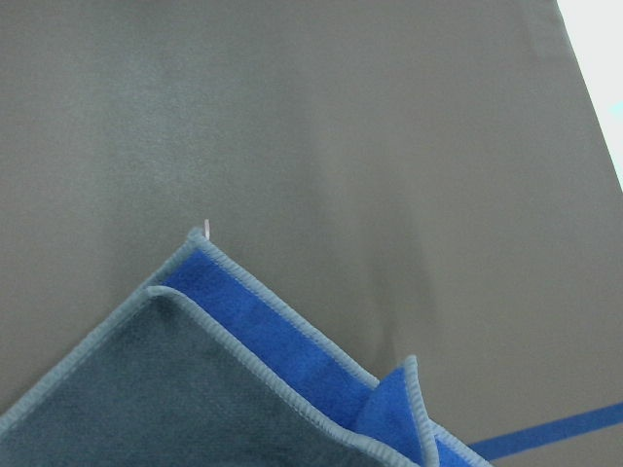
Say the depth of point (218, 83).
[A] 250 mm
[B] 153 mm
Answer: [A]
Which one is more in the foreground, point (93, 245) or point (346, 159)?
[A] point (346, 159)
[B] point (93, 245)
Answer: [B]
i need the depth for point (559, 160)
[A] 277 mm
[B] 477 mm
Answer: [A]
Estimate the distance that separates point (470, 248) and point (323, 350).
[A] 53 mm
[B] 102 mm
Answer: [B]
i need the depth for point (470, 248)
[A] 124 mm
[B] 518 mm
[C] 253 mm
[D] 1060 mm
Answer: [C]
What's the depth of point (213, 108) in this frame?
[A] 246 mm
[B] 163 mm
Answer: [A]
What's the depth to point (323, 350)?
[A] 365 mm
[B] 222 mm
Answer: [B]
